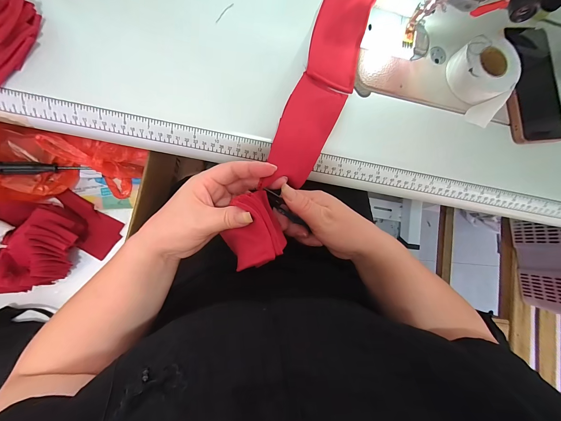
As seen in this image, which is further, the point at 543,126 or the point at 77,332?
the point at 543,126

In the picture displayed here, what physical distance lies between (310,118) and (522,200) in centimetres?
31.6

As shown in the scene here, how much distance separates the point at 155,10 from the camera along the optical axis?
1.013 feet

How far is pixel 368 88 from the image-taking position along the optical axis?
1.088ft

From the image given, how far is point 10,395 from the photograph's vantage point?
0.752 ft

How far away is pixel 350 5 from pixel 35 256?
0.635m

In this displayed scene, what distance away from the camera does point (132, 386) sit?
0.184 metres

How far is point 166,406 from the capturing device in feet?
0.554

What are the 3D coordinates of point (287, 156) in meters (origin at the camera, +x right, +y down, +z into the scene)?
(0.007, -0.057, 0.271)

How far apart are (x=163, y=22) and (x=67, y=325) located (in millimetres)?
350

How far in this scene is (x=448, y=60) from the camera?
0.347 m

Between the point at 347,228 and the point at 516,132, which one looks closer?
the point at 347,228

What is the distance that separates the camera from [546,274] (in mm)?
615

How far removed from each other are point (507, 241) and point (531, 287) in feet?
0.396

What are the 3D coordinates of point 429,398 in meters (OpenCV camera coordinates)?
(0.102, 0.129, 0.177)

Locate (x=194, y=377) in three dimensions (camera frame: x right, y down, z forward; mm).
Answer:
(-63, 121, 187)

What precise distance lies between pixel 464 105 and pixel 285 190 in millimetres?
283

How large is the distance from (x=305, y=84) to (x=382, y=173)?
0.478ft

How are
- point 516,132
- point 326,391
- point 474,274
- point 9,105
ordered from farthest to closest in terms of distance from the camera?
1. point 474,274
2. point 516,132
3. point 9,105
4. point 326,391

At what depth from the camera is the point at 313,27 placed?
0.325 meters

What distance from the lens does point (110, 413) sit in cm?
16.7

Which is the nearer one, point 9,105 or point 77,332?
point 77,332

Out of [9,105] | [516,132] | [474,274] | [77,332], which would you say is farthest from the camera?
[474,274]
